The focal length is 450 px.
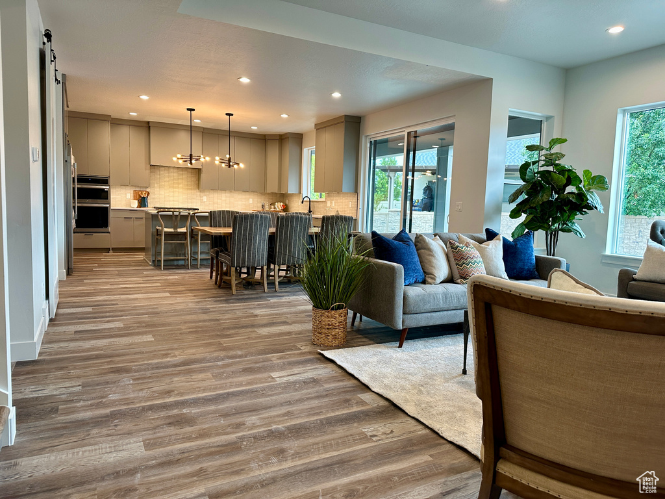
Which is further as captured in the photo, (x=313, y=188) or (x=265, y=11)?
(x=313, y=188)

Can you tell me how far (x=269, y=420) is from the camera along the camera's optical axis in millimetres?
2289

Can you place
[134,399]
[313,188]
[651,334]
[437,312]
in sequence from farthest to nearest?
[313,188], [437,312], [134,399], [651,334]

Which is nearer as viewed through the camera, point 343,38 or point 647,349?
point 647,349

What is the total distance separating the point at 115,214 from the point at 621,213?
870cm

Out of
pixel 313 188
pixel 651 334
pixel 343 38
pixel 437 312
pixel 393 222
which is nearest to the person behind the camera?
pixel 651 334

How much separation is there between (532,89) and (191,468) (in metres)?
5.70

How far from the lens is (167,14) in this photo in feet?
12.9

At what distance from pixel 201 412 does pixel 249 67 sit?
4215 millimetres

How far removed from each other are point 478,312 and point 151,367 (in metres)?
2.48

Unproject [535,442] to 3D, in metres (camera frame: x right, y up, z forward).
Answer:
(0.53, -0.50, 1.18)

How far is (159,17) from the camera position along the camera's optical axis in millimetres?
3992

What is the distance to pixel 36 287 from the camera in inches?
127

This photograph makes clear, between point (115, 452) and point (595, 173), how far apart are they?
18.8 feet

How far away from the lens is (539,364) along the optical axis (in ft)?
3.61

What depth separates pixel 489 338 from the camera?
1171 mm

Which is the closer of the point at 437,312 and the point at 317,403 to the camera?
the point at 317,403

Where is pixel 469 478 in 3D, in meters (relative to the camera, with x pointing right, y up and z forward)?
(0.56, -0.94, 1.86)

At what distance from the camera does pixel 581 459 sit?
1.11m

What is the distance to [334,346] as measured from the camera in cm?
352

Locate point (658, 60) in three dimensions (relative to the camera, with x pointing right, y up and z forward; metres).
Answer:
(3.53, 2.05, 4.88)

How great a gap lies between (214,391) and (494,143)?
14.5ft

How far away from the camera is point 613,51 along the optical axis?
5.11 m
